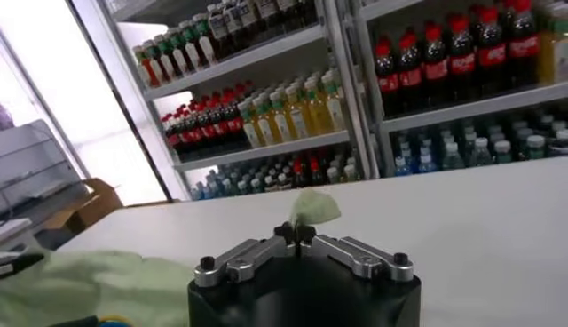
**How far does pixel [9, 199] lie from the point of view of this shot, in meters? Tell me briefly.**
From the viewpoint of this photo, pixel [9, 199] is 2.507 m away.

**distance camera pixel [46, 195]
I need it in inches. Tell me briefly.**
The camera is separated from pixel [46, 195] by 104.1 in.

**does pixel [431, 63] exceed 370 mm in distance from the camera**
Yes

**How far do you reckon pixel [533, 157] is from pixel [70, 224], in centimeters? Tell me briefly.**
Taking depth into account, pixel [533, 157] and pixel [70, 224] are 297.3 cm apart.

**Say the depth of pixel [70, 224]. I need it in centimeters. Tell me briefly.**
Measured from the camera, pixel [70, 224] is 238.8 cm away.

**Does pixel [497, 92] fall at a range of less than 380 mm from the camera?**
No

